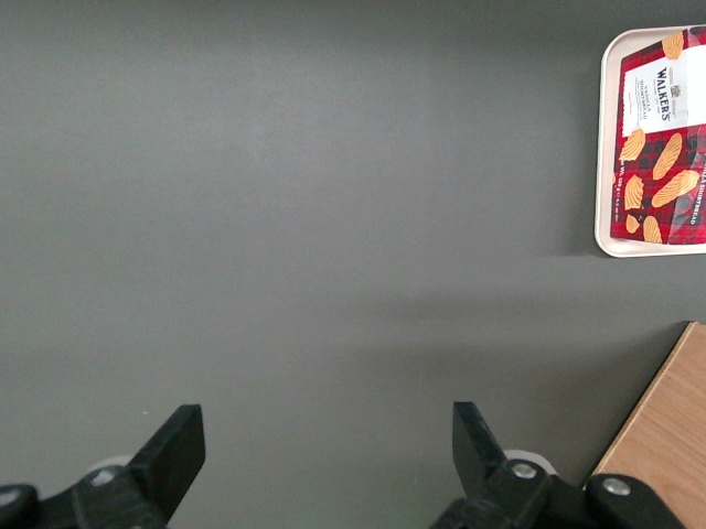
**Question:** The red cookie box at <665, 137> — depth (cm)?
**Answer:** 45.0 centimeters

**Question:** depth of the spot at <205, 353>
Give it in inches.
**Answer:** 22.7 inches

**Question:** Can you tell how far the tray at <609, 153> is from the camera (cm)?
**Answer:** 52.0 centimeters

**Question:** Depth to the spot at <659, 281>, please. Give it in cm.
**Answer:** 55.0 centimeters

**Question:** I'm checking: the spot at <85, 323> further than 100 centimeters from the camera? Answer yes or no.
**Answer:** no

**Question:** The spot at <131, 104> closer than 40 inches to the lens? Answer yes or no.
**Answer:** yes

